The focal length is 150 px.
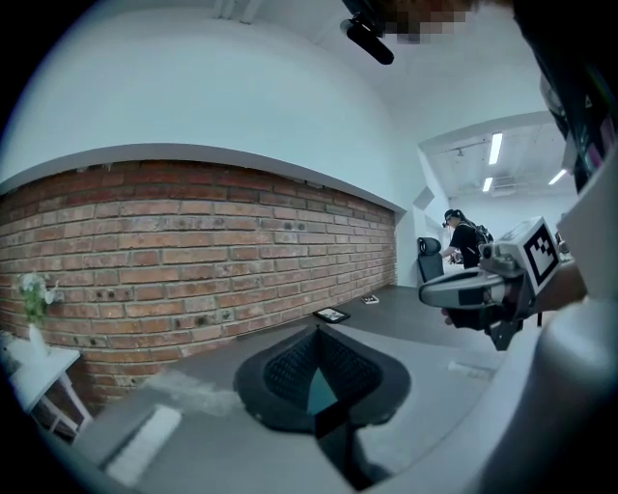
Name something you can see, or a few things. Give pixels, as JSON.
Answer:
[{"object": "teal lid", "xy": [318, 392]}]

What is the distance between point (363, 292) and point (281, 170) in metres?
0.87

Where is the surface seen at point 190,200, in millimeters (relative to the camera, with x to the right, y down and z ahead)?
(-417, -174, 405)

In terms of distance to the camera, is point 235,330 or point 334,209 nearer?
point 235,330

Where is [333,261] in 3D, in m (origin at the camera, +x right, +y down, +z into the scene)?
(0.123, 0.064, 0.777)

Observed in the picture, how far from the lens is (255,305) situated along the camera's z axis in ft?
1.75

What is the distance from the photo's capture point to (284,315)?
0.60 m

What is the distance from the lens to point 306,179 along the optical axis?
623mm

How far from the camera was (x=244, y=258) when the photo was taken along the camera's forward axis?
51.9 centimetres

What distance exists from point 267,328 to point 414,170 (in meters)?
1.51

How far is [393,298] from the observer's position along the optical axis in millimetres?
813

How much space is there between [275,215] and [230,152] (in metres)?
0.29

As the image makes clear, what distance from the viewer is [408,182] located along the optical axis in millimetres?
1022

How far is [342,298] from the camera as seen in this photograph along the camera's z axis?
2.661 ft

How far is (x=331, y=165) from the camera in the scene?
23.59 inches

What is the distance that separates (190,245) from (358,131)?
41.78 inches

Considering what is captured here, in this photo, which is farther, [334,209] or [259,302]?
[334,209]

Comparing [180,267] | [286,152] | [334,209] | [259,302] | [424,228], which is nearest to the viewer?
[180,267]
